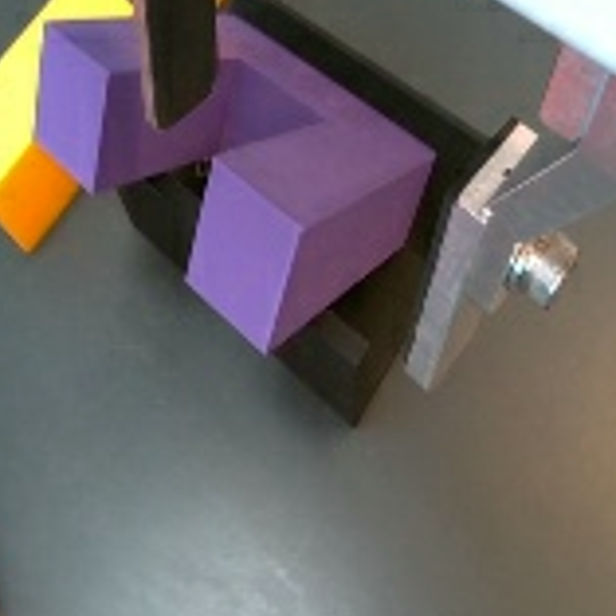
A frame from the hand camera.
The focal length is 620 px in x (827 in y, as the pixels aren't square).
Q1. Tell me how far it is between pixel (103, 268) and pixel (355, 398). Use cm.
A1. 12.1 centimetres

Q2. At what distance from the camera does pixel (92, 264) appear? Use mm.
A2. 263 millimetres

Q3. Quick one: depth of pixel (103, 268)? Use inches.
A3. 10.3 inches

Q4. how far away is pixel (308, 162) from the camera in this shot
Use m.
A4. 0.181 metres

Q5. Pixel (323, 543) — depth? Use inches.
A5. 8.6 inches

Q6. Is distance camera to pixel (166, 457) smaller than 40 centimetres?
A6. yes

